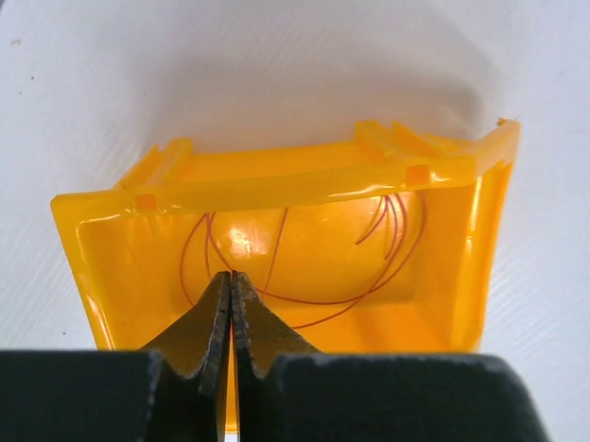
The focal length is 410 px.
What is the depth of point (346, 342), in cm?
23.0
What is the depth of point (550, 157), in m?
0.20
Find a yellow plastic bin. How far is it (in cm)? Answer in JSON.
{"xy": [354, 222], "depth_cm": 22.0}
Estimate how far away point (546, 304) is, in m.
0.23
